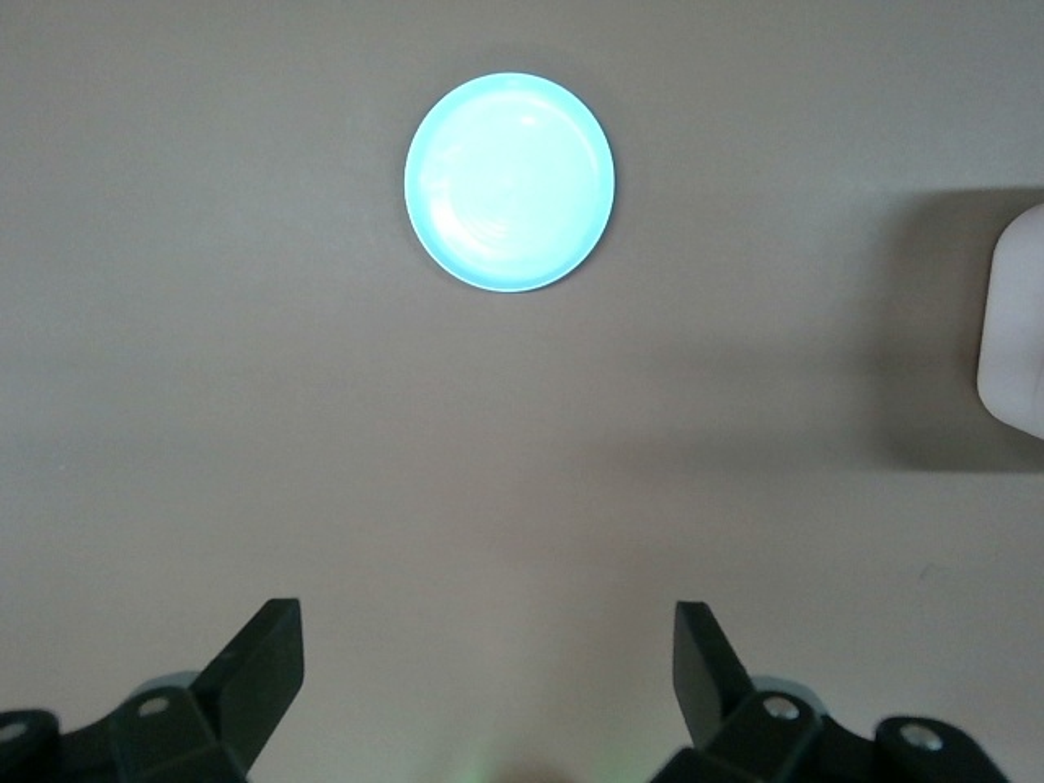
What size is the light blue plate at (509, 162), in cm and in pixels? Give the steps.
Physical size ~ 18.5 cm
Edge pixels: (509, 74), (509, 291)
Size in pixels = 291 - 74 = 217 px
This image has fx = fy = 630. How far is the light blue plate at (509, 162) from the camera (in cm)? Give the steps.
Distance = focal length * physical size / size in pixels = 630 * 18.5 / 217 = 53.7 cm
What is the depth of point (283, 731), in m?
0.695
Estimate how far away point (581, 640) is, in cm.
65.4
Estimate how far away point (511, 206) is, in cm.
57.0
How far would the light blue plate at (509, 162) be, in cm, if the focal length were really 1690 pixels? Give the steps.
Distance = focal length * physical size / size in pixels = 1690 * 18.5 / 217 = 144.1 cm
